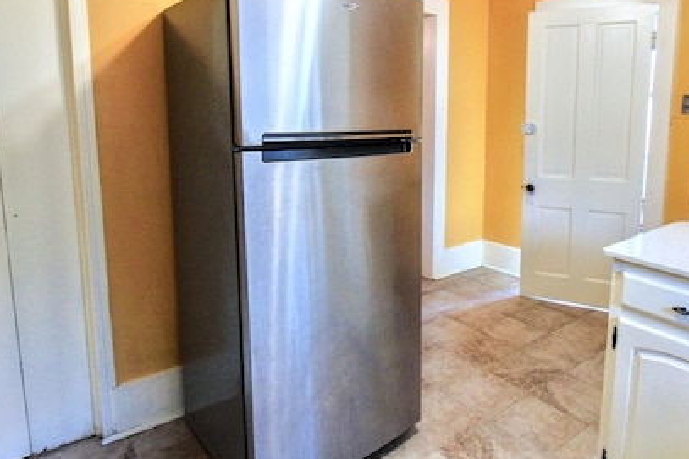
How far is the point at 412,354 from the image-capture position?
2.03 m

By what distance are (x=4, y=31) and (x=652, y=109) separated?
321 centimetres

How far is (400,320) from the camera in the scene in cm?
196

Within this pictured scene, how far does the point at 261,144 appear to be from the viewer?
1541mm

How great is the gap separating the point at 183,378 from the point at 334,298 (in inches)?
37.4

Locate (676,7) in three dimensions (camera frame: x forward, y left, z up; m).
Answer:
(2.60, -1.95, 1.30)

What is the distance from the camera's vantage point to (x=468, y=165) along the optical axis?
12.8ft

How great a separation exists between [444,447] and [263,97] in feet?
5.08

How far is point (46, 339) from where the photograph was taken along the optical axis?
217cm

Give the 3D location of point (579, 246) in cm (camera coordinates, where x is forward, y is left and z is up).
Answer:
(325, -161, -12)

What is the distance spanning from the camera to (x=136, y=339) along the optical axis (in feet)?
7.45

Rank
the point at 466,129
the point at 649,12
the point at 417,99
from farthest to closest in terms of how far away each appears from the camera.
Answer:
the point at 466,129 > the point at 649,12 > the point at 417,99

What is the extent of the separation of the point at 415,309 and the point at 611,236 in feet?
6.06

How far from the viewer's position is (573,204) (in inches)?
127

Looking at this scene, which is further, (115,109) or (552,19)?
(552,19)

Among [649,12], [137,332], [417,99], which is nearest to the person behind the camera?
[417,99]

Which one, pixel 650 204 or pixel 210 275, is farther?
pixel 650 204

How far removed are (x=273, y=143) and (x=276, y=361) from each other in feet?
2.30

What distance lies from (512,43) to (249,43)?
2765 millimetres

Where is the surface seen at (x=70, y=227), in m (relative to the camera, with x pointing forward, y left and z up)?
(2.12, 1.04, 0.02)

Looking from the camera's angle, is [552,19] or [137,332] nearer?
[137,332]

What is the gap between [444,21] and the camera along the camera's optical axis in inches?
136

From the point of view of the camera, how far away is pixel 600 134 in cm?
303
